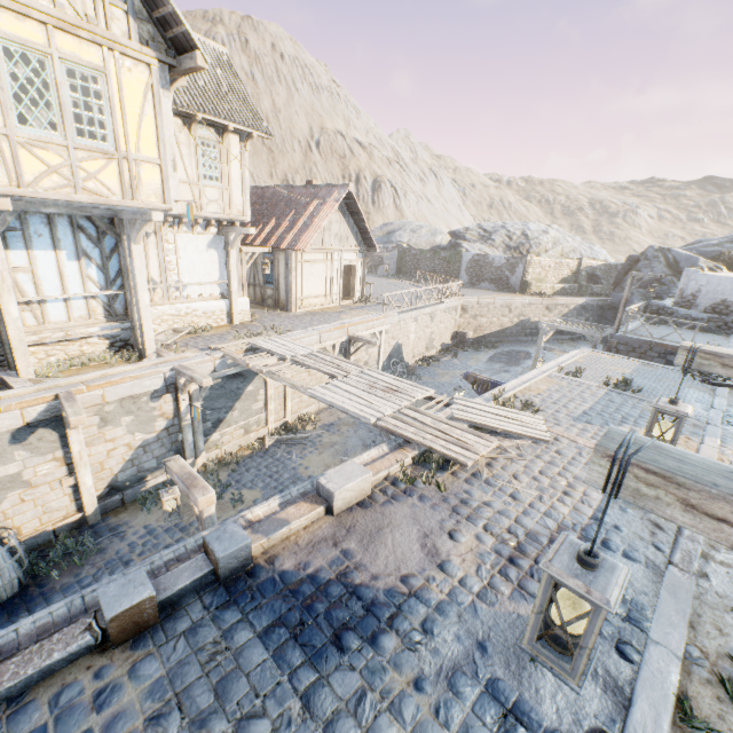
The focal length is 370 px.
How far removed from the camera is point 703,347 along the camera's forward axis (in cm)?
330

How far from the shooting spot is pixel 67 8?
6.59 meters

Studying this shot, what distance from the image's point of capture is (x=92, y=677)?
3168mm

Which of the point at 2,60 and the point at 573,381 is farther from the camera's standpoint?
the point at 573,381

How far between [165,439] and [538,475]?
942cm

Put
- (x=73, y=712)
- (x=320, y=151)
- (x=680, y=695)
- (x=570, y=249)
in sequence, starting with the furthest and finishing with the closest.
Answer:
1. (x=320, y=151)
2. (x=570, y=249)
3. (x=680, y=695)
4. (x=73, y=712)

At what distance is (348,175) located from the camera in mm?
65875

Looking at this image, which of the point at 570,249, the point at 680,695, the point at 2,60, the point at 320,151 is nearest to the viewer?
the point at 680,695

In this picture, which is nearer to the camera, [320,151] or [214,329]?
[214,329]

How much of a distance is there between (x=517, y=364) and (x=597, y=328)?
481cm

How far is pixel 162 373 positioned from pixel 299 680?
834cm

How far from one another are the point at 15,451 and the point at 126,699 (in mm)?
6994

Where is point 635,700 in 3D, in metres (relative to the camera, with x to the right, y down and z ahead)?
(2.36, 2.94, 3.23)

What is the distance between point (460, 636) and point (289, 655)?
1704 millimetres

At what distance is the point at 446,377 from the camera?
66.5 feet

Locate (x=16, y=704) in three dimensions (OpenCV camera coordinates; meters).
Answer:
(-2.82, 2.73, 2.96)

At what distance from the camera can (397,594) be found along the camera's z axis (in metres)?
4.09

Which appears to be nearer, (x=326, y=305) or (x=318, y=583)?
(x=318, y=583)

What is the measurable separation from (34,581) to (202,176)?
1186 centimetres

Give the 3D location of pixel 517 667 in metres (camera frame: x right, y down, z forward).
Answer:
(1.43, 2.85, 3.47)

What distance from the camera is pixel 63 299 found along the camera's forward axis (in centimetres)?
931

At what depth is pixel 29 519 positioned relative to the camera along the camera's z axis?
26.4ft

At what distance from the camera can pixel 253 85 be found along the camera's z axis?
70.3 metres
